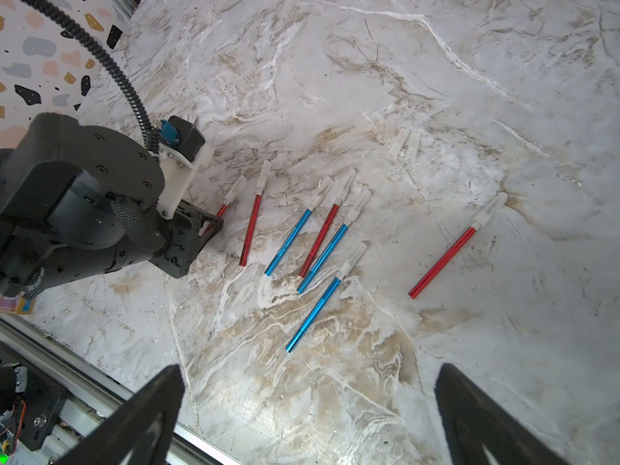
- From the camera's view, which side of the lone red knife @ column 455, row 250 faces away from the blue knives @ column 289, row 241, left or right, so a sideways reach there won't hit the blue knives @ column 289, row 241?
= right
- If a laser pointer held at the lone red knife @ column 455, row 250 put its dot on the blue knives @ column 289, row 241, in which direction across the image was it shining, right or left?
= left
